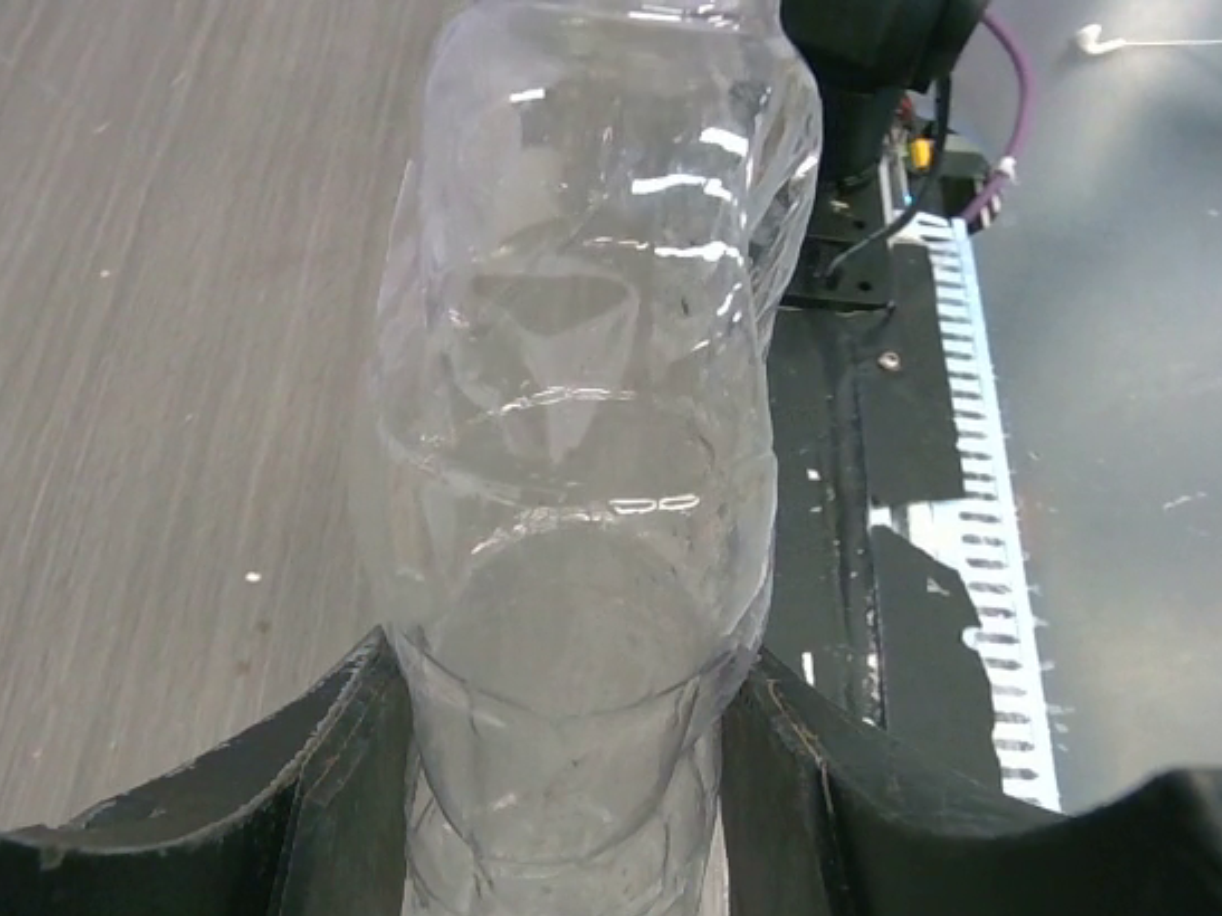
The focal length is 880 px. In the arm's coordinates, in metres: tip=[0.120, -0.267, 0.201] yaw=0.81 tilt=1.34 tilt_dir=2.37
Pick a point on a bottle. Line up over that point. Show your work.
Bottle: at (564, 497)
Going straight down, the gripper lands at: (567, 648)
Error right in the picture ≈ -0.002 m
Error up in the picture ≈ 0.002 m
Picture right, in the arm's axes = (cos(yaw), sin(yaw)) = (cos(0.81), sin(0.81)) = (0.689, 0.724)
Picture up, in the arm's axes = (-sin(yaw), cos(yaw)) = (-0.724, 0.689)
Move = error right * picture right + error up * picture up = -0.002 * (0.689, 0.724) + 0.002 * (-0.724, 0.689) = (-0.003, 0.000) m
New position = tip + move = (0.120, -0.267) + (-0.003, 0.000) = (0.117, -0.267) m
Length of the move = sqrt((-0.003)^2 + 0.000^2) = 0.003 m
Lined up before moving (within 0.02 m)? 0.003 < 0.02, so yes
